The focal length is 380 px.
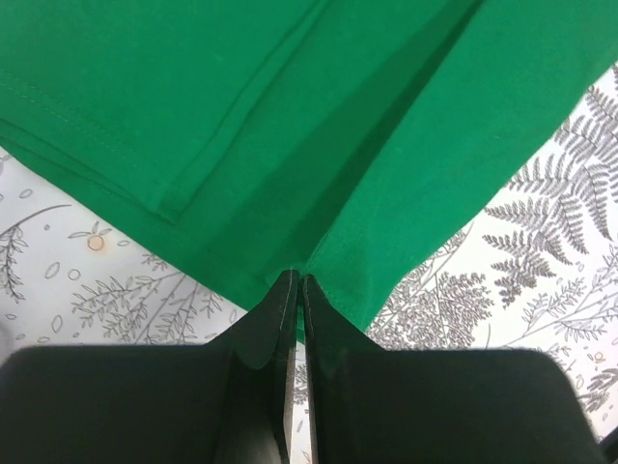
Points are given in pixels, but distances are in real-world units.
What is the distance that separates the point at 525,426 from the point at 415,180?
188 mm

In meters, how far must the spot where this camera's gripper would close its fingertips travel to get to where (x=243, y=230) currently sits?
0.072

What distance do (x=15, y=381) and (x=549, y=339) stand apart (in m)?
0.307

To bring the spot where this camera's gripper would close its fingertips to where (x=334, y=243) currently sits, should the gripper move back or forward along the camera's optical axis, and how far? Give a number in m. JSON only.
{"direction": "forward", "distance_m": 0.046}

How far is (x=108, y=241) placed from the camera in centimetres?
20.7

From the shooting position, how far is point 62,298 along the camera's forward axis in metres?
0.211

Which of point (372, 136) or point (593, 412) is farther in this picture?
point (593, 412)

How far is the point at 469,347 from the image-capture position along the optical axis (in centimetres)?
26.1

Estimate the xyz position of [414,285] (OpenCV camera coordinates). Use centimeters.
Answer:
(7.1, 3.1, 23.6)

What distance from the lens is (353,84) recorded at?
200 mm

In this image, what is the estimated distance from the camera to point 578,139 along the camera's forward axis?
227 millimetres

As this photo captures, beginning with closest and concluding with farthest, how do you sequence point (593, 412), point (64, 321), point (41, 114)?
point (41, 114)
point (64, 321)
point (593, 412)

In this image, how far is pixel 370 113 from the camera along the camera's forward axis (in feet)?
0.672

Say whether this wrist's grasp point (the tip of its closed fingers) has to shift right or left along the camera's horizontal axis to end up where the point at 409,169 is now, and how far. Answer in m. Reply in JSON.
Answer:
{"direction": "right", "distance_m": 0.060}

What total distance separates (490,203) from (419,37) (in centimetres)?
10.5

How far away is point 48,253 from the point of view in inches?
8.03

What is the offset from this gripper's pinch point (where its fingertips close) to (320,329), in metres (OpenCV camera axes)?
(0.006, 0.004, -0.060)

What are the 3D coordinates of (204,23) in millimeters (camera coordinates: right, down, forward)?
(-48, -104, 185)

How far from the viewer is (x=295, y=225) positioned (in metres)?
0.214

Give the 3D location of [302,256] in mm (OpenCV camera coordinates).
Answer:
(1, 12, 219)

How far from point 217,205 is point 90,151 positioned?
0.068 m

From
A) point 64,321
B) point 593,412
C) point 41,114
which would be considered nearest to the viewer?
point 41,114

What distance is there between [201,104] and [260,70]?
0.035 meters

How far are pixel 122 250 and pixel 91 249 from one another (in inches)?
0.64

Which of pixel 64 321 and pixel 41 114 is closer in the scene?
pixel 41 114

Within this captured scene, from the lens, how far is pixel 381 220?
0.674 ft

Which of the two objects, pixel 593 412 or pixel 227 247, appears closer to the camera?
pixel 227 247
